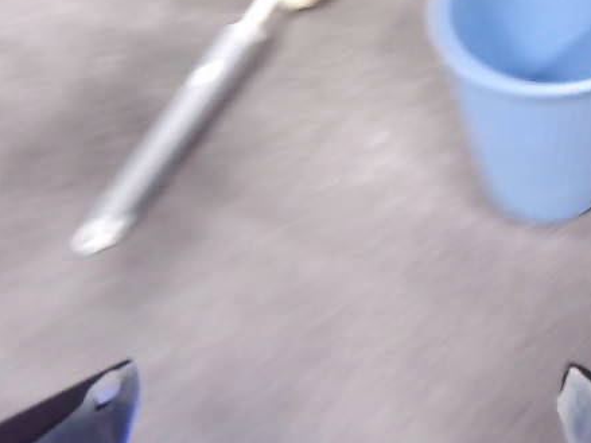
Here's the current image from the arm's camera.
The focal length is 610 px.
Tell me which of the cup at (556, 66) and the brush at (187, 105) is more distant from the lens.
the brush

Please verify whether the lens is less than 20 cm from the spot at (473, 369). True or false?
false

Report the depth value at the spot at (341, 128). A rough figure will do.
approx. 35 cm

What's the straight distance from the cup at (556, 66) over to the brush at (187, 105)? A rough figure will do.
approx. 22 cm

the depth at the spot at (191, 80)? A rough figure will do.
approx. 41 cm

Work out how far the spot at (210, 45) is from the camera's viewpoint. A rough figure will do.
approx. 42 cm

